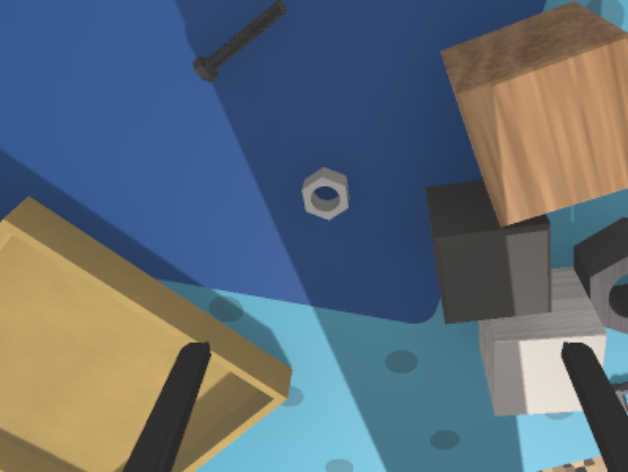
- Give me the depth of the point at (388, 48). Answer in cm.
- Depth: 18.0 centimetres.
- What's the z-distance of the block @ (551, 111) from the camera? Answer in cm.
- Estimated at 14.1 centimetres.
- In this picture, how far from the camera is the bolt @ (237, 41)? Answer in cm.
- It's about 17.9 centimetres away.
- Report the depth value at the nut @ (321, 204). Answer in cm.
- Approximately 21.2 centimetres.
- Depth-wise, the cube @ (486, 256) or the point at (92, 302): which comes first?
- The cube @ (486, 256) is nearer the lens.
